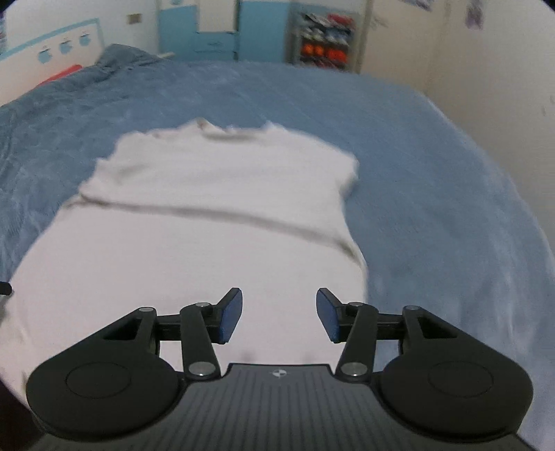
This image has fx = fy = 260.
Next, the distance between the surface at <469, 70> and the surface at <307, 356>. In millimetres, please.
2502

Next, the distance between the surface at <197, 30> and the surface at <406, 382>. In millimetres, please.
2542

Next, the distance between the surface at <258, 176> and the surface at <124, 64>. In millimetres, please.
1311

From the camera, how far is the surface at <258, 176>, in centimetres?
37.3

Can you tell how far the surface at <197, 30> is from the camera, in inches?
65.5

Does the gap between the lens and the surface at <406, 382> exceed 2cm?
Yes.

